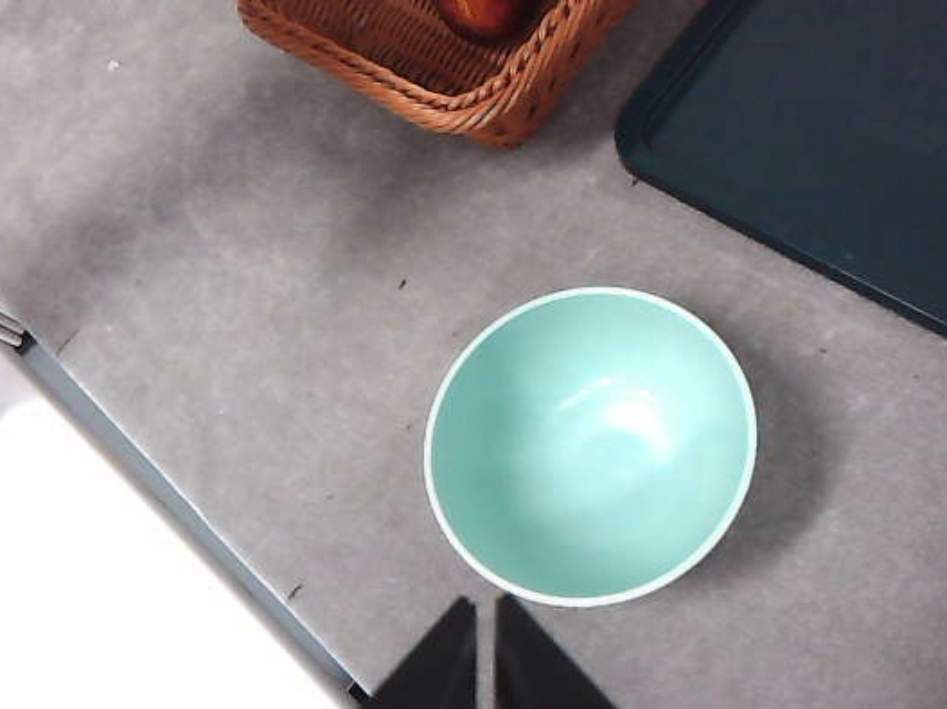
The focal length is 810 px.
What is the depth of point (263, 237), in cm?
44.3
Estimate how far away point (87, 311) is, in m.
0.471
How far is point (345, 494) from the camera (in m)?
0.377
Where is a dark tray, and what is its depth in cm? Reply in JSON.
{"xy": [856, 133], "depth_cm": 34.5}
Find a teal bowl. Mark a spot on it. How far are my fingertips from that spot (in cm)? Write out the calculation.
Where the fingertips would meet: pixel (487, 622), depth ≈ 12.3 cm
Teal bowl: pixel (588, 444), depth ≈ 34.1 cm
Ahead = object depth - fingertip depth = 34.1 - 12.3 = 21.8 cm
Right of the fingertips ≈ 4.4 cm
Down from the fingertips ≈ -2.3 cm
Straight-line distance = √(ahead² + right² + down²) = √(21.8² + 4.4² + (-2.3)²) = 22.4 cm
